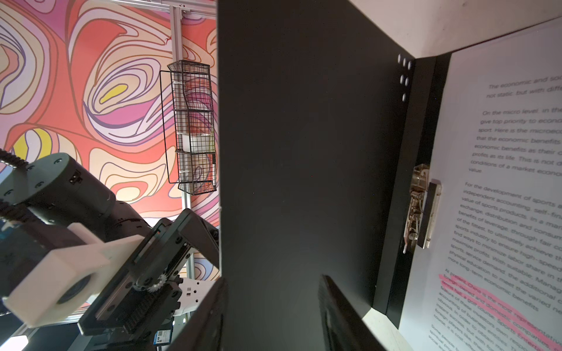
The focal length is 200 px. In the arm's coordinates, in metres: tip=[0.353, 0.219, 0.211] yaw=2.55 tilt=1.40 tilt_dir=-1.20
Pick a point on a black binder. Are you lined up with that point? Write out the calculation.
Black binder: pixel (303, 152)
Going straight down, the gripper lands at: (545, 260)
Offset right in the picture ≈ -0.013 m
Offset up in the picture ≈ 0.066 m
Picture right, in the arm's axes = (cos(yaw), sin(yaw)) = (cos(2.55), sin(2.55)) = (-0.830, 0.558)
Picture up, in the arm's axes = (-sin(yaw), cos(yaw)) = (-0.558, -0.830)
Move = offset right × picture right + offset up × picture up = -0.013 × (-0.830, 0.558) + 0.066 × (-0.558, -0.830) = (-0.026, -0.062) m
Goal = tip + move = (0.353, 0.219) + (-0.026, -0.062) = (0.327, 0.157) m
Distance to move = √((-0.026)² + (-0.062)²) = 0.067 m
Lined up (within 0.02 m)? 0.067 ≥ 0.02, so no
